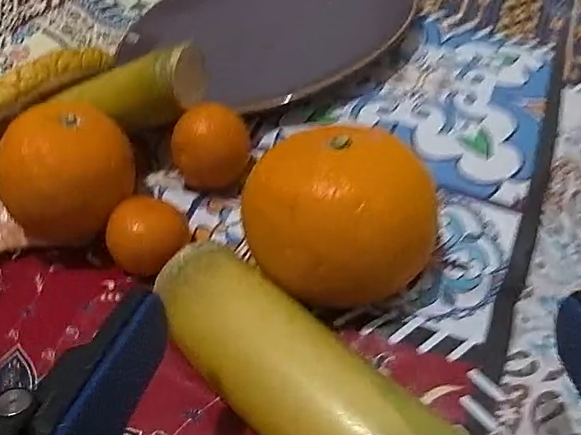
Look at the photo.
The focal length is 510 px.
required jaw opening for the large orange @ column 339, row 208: 6.2 centimeters
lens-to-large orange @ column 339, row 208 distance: 15.0 centimeters
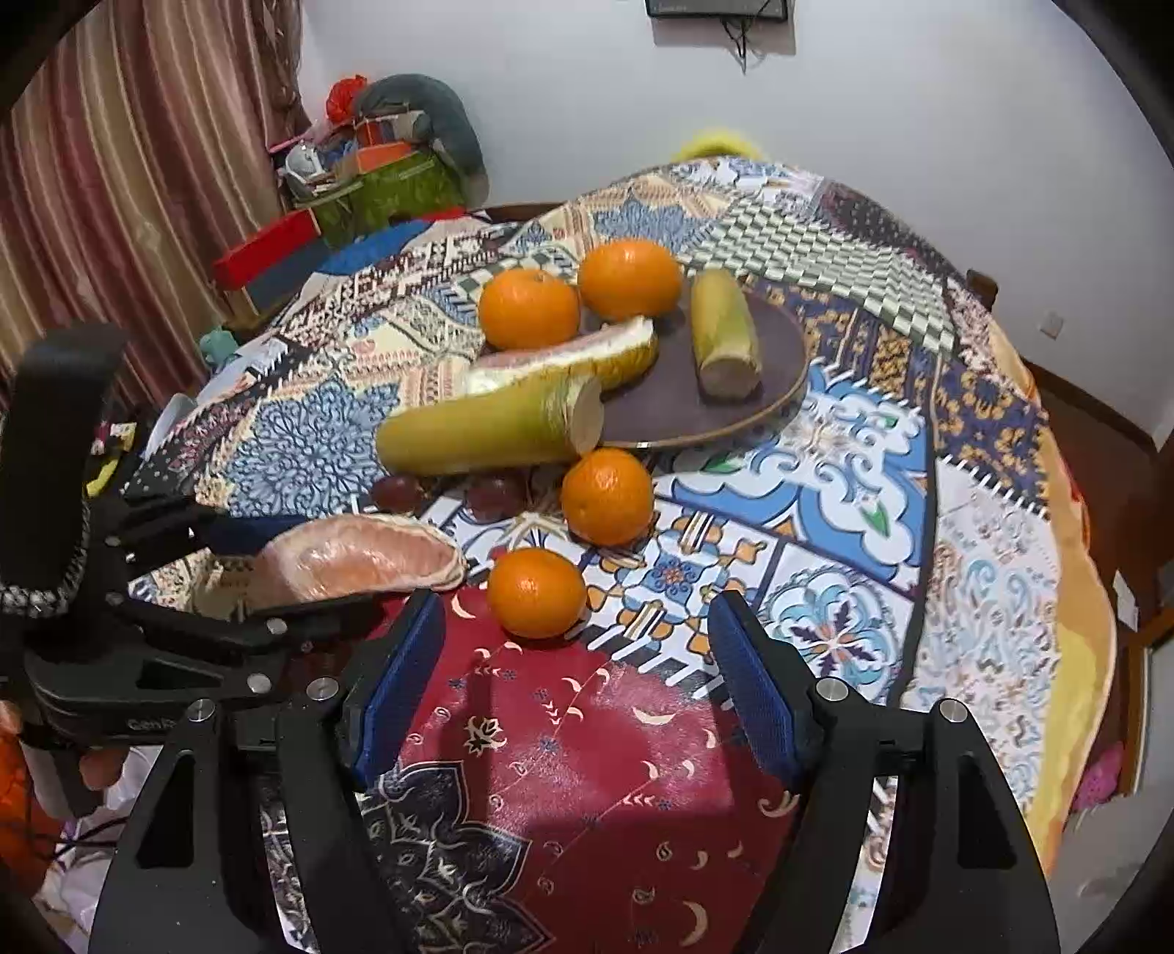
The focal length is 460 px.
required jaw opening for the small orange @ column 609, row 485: 3.5 centimeters
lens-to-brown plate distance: 22.8 centimeters
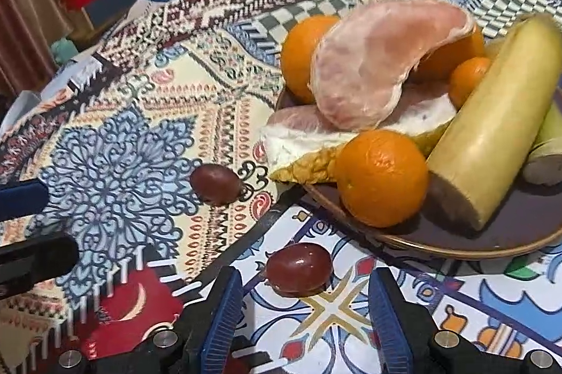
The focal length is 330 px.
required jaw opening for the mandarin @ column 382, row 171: 3.4 centimeters
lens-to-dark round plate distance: 12.5 centimeters
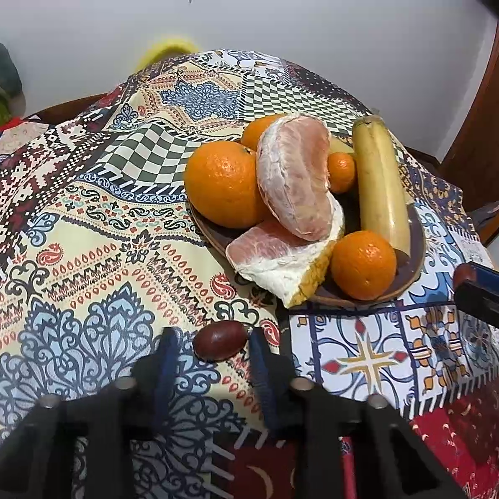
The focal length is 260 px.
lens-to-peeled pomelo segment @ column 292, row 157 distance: 12.0 centimeters
